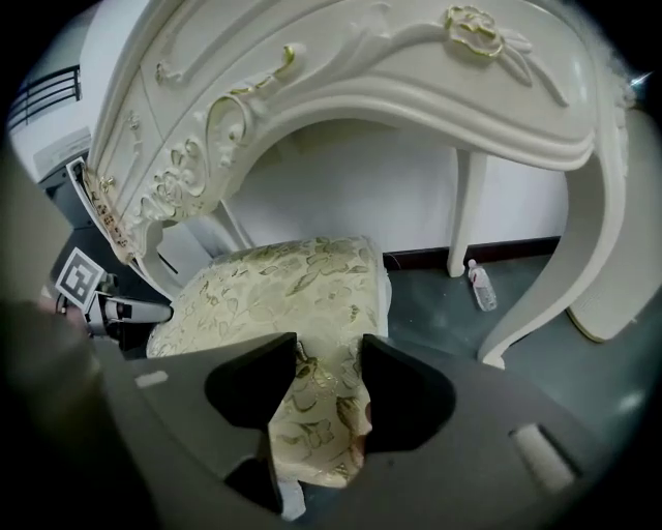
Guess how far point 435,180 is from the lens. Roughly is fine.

0.40 m

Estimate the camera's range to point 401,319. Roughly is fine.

0.48 m

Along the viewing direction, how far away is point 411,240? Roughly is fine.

0.56 m

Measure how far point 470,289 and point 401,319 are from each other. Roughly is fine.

0.29 m

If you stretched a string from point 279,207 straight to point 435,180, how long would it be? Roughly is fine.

0.56 m

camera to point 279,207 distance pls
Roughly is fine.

0.58 m

